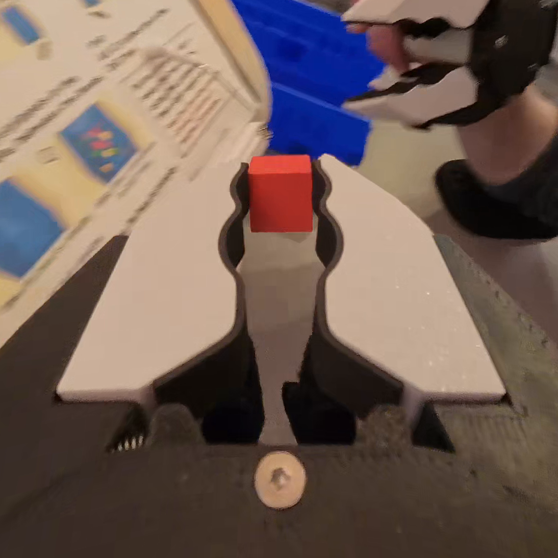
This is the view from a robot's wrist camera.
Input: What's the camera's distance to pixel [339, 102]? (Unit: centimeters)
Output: The camera is 61.2 centimeters from pixel [339, 102].
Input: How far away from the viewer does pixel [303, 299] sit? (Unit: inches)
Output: Looks like 16.8 inches.
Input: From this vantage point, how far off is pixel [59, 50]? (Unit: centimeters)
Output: The camera is 17.4 centimeters from pixel [59, 50].
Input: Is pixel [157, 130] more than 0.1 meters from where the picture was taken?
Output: yep
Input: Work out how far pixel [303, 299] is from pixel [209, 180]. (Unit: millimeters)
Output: Around 322 millimeters.
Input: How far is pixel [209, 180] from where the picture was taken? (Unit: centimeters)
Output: Roughly 11.0 centimeters from the viewpoint.
